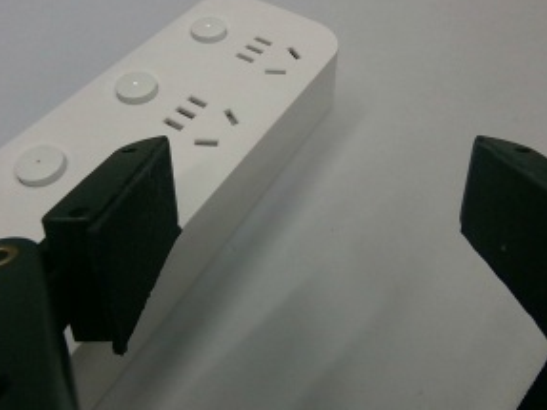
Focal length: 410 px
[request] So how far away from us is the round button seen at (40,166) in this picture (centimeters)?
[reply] The camera is 12.2 centimetres from the round button seen at (40,166).
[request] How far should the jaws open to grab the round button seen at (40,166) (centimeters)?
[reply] About 1.5 centimetres.
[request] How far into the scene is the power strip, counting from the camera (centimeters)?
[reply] Depth: 15.0 centimetres.
